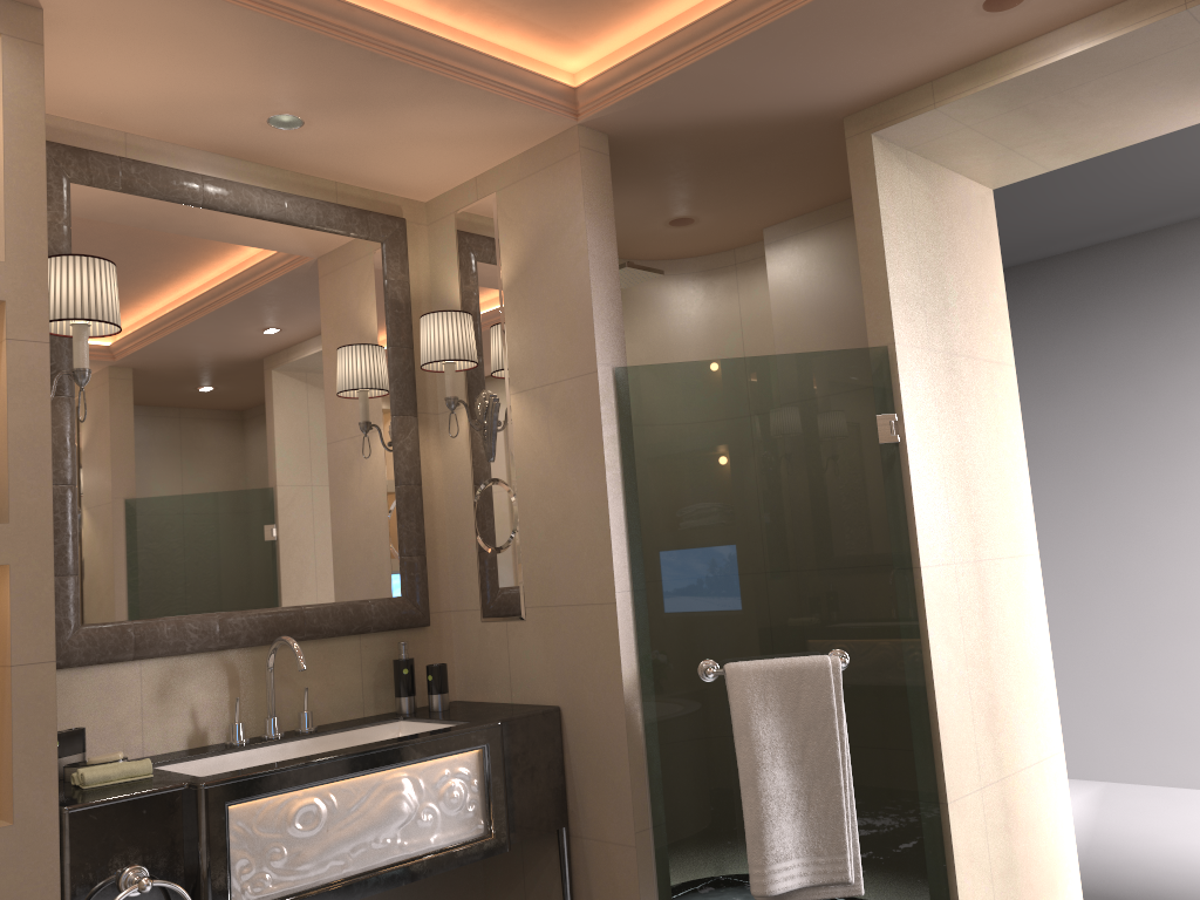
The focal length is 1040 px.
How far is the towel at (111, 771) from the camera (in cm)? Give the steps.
Edge pixels: (70, 780), (152, 765)
Real size ≈ 18.3 cm
Size in pixels = √((152 - 70)² + (780 - 765)²) = 83 px
Depth = focal length · real size / size in pixels = 1040 · 18.3 / 83 = 229.3 cm
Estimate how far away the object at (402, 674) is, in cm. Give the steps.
Edge pixels: (402, 641), (405, 716)
Real size ≈ 22.1 cm
Size in pixels = √((405 - 402)² + (716 - 641)²) = 75 px
Depth = focal length · real size / size in pixels = 1040 · 22.1 / 75 = 306.5 cm
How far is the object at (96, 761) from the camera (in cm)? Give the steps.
Edge pixels: (58, 774), (123, 753)
Real size ≈ 15.6 cm
Size in pixels = √((123 - 58)² + (774 - 753)²) = 68 px
Depth = focal length · real size / size in pixels = 1040 · 15.6 / 68 = 238.6 cm
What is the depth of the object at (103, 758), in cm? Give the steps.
Edge pixels: (86, 763), (125, 755)
Real size ≈ 9.1 cm
Size in pixels = √((125 - 86)² + (763 - 755)²) = 40 px
Depth = focal length · real size / size in pixels = 1040 · 9.1 / 40 = 236.6 cm
